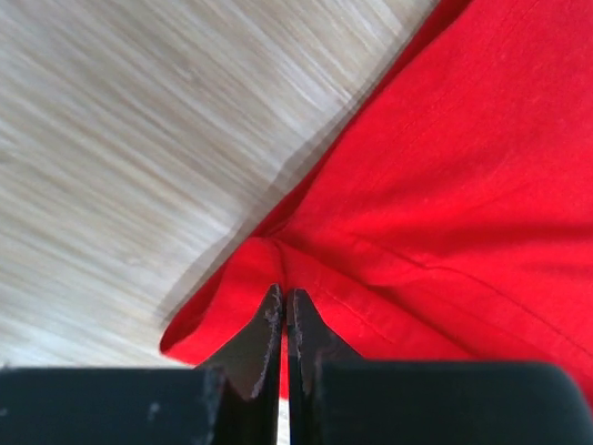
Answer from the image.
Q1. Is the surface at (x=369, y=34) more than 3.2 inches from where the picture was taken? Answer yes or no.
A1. yes

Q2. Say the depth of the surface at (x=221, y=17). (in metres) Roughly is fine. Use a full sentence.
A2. In this image, the depth of the surface at (x=221, y=17) is roughly 0.14 metres.

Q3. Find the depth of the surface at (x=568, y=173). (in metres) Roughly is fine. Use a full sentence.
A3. From the lens, the surface at (x=568, y=173) is about 0.20 metres away.

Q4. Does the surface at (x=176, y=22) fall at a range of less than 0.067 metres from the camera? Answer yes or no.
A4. no

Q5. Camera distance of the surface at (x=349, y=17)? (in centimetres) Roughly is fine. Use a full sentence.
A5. The surface at (x=349, y=17) sits 15 centimetres from the camera.

